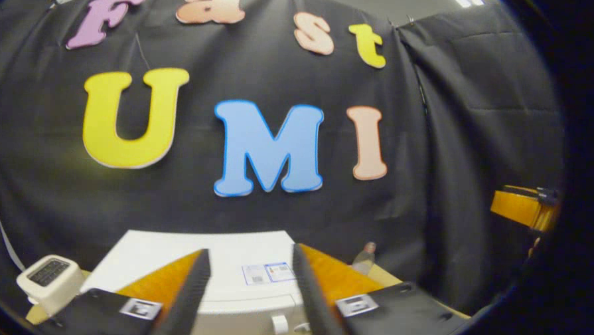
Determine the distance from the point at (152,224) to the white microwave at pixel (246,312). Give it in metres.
Approx. 0.410 metres
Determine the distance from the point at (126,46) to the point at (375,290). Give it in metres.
Approx. 0.824 metres
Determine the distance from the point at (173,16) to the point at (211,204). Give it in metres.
Approx. 0.739 metres
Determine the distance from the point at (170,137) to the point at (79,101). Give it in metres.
Approx. 0.350 metres
